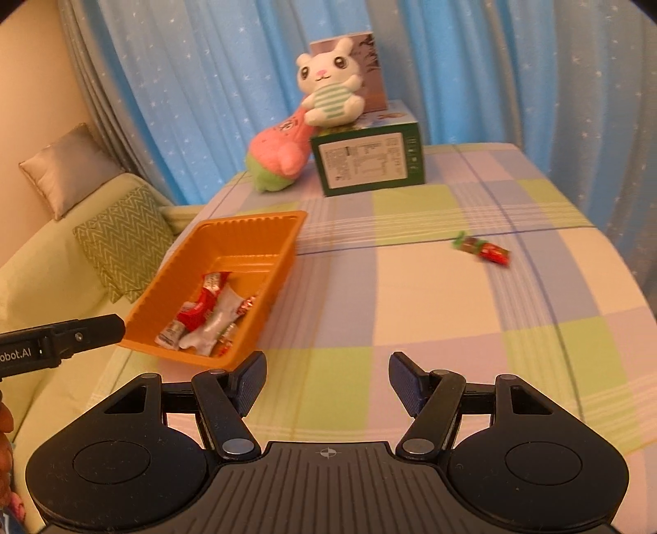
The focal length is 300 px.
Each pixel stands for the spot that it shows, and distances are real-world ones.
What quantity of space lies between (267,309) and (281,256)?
7.0cm

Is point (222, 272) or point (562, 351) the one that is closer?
point (562, 351)

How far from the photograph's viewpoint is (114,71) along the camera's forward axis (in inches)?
36.06

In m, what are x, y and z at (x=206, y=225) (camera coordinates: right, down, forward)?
(-0.215, -0.105, 0.511)

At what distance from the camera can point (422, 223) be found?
1.556 feet

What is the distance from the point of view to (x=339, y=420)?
28.4cm

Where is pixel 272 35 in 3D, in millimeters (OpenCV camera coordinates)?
(-172, -774, 712)

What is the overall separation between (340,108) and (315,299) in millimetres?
359

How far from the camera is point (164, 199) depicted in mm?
1373

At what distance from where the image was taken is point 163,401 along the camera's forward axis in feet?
0.242

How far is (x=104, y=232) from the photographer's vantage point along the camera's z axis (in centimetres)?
100.4

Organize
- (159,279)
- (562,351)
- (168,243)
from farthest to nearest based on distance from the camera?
(168,243)
(159,279)
(562,351)

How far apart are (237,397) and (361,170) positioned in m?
0.543

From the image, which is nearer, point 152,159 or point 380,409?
point 380,409

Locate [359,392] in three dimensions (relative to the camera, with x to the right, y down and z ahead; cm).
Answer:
(3.2, 11.1, 30.1)

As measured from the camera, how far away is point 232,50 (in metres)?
0.735

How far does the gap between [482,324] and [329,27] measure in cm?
85.1

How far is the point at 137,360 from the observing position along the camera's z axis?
1.314 feet

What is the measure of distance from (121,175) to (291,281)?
134.3 centimetres

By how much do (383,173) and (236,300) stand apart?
362 mm

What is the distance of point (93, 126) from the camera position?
1.140 m

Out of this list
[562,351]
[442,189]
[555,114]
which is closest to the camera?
[562,351]

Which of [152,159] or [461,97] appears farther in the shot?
[152,159]
